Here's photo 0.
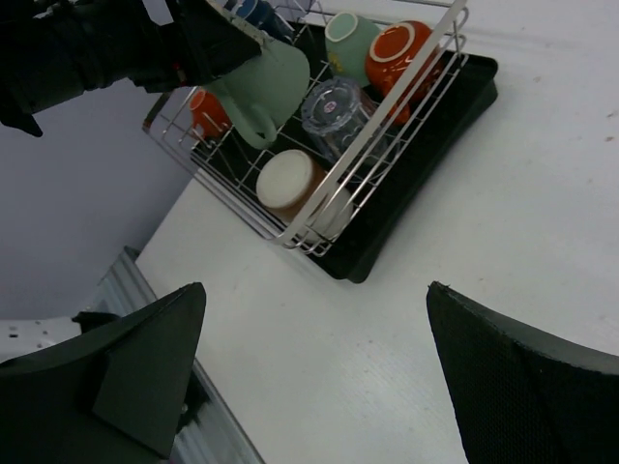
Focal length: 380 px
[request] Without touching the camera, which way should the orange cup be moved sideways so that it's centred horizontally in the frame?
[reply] right
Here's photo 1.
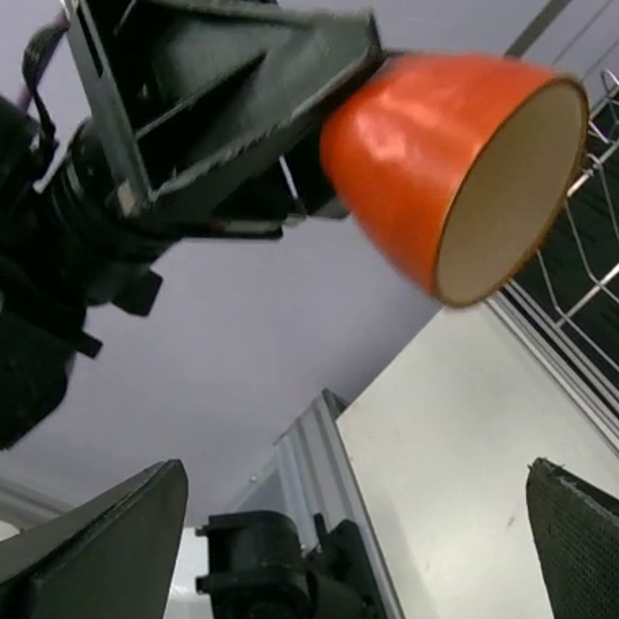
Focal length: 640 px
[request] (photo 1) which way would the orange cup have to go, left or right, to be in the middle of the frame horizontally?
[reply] left
